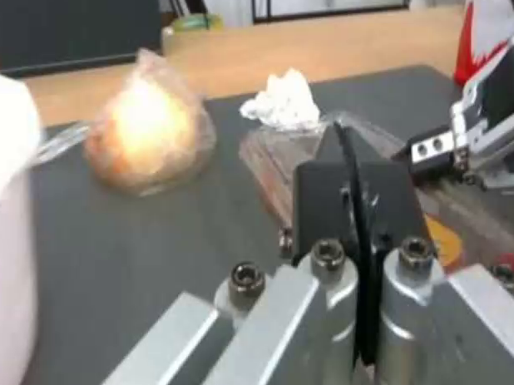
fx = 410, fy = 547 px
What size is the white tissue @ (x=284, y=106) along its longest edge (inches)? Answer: 2.9 in
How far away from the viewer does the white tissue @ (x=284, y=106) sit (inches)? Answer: 15.4 in
